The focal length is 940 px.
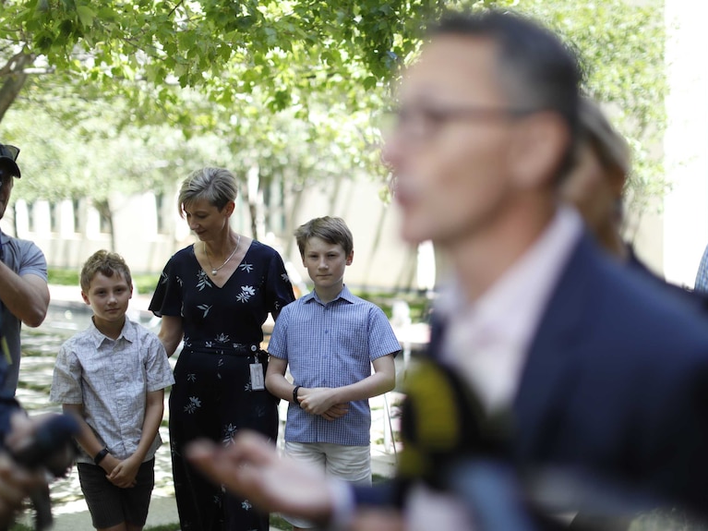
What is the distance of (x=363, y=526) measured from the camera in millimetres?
1245

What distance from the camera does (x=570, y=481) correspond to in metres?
1.05

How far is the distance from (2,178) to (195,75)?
11.1 feet

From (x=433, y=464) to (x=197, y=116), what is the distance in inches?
457

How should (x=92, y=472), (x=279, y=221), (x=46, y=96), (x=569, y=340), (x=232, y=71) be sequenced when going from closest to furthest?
(x=569, y=340) < (x=92, y=472) < (x=232, y=71) < (x=46, y=96) < (x=279, y=221)

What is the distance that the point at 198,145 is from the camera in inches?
1137

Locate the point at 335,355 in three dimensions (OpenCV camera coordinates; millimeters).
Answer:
(-94, 458, 4807)

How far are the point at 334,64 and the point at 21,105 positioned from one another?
22.5 ft

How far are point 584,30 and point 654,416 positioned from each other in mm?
15756

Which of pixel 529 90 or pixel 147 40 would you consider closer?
pixel 529 90

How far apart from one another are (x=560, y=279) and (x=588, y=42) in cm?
1563

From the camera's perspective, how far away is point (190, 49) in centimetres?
649

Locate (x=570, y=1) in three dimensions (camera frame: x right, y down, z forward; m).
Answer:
(3.69, -4.51, 16.01)

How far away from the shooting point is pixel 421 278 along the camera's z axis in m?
1.64

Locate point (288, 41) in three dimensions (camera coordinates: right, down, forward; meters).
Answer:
(-0.47, -1.60, 6.72)

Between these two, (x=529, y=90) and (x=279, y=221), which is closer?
(x=529, y=90)

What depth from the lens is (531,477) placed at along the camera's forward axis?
1079 millimetres

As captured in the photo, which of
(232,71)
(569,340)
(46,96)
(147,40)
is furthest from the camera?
(46,96)

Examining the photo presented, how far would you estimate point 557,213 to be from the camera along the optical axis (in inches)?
45.4

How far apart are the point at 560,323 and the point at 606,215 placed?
289 millimetres

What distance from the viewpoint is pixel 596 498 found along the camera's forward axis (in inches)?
41.2

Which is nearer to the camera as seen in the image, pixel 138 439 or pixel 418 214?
pixel 418 214

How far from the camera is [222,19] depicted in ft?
19.5
